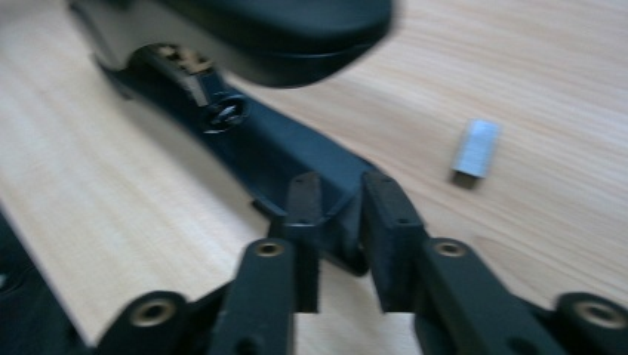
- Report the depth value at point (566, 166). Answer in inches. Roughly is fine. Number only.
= 6
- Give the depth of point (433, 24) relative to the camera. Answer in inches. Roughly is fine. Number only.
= 9
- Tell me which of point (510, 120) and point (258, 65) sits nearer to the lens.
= point (258, 65)
